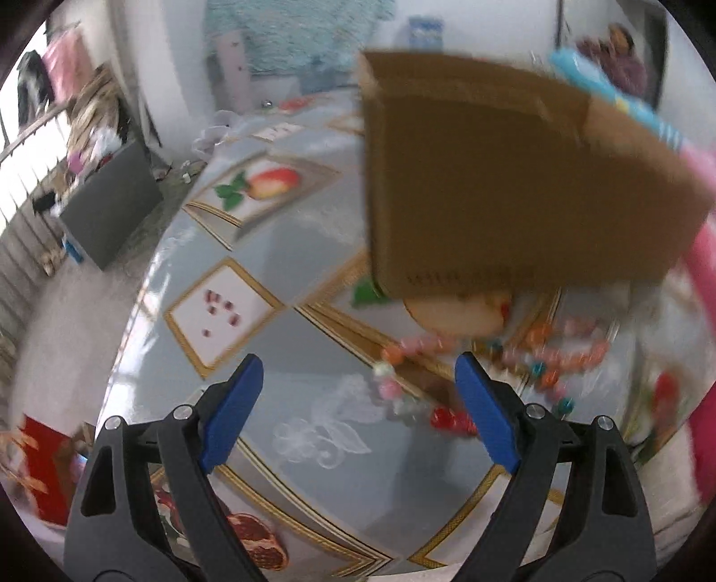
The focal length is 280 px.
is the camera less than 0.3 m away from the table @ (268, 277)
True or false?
true
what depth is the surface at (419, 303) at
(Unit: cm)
approx. 15.7 cm
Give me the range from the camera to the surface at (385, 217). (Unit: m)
approx. 0.107 m
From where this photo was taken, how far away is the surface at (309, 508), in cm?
approx. 9.5 cm
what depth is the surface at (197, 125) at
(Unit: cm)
approx. 128.2 cm
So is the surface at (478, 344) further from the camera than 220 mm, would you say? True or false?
false
